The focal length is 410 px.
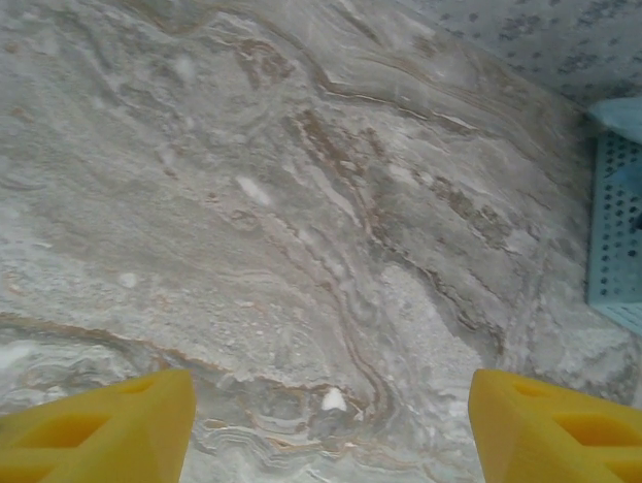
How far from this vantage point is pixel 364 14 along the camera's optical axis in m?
0.42

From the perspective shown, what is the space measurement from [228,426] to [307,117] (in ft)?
0.85

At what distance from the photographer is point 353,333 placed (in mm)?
340

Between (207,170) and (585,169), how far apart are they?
0.52m

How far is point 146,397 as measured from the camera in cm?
7.6

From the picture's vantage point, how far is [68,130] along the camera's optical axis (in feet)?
0.89

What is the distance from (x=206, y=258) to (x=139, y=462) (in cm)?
23.4

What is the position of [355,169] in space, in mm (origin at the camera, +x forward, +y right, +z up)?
(375, 32, 66)

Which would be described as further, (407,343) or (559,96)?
(559,96)

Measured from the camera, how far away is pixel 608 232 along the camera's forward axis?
19.84 inches

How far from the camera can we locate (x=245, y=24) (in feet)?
1.16

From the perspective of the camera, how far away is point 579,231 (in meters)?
0.52

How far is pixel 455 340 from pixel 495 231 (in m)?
0.14

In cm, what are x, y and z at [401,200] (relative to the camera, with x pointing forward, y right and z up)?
(39.2, 7.8, 4.0)

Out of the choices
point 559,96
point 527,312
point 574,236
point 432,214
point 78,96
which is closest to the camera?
point 78,96

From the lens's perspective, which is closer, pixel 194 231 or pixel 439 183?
pixel 194 231

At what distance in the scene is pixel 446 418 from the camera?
366 millimetres

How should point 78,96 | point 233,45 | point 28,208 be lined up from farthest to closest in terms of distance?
point 233,45 > point 78,96 > point 28,208

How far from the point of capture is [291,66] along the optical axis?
36.5 centimetres

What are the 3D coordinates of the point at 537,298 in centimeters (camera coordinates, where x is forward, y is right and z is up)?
(45.5, 24.7, -6.5)

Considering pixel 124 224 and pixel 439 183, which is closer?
pixel 124 224

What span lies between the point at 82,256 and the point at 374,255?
228 mm

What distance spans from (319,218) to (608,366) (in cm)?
42.1
